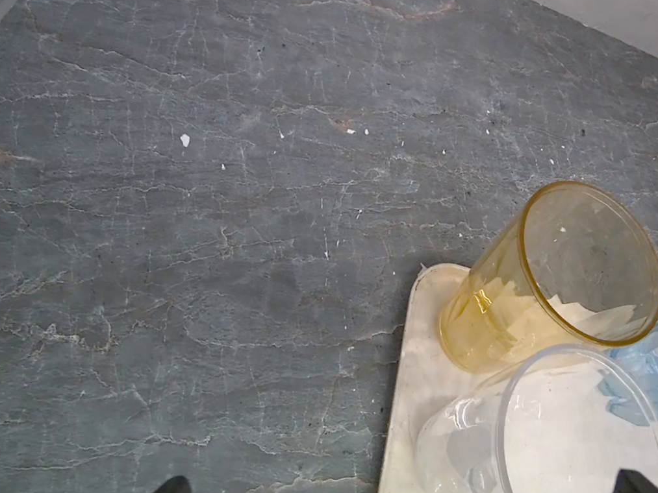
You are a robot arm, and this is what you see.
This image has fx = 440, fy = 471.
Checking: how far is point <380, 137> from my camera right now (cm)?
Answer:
38.6
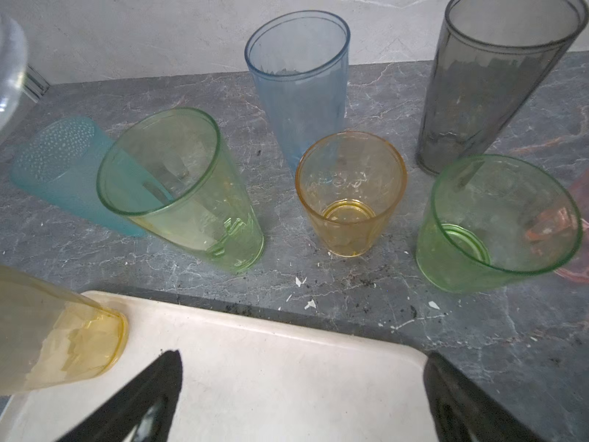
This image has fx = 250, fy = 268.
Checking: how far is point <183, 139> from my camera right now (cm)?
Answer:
19.2
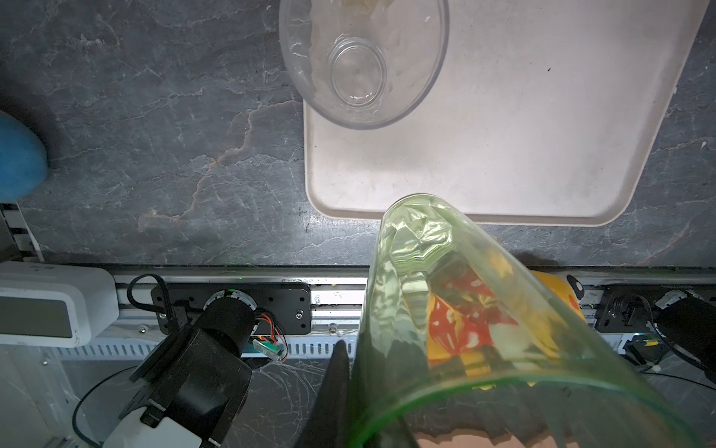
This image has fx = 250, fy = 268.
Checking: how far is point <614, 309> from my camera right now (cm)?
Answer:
34.6
